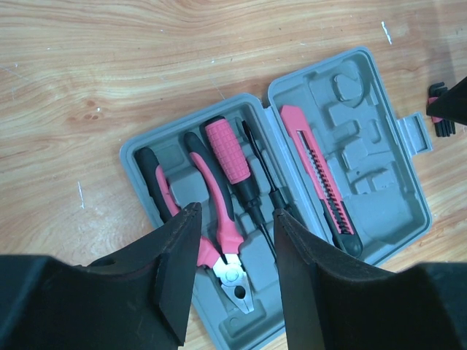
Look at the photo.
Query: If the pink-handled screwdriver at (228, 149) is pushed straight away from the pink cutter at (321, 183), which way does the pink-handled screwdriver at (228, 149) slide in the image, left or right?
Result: Left
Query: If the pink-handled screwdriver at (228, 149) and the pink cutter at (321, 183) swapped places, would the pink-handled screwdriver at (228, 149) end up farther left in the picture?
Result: No
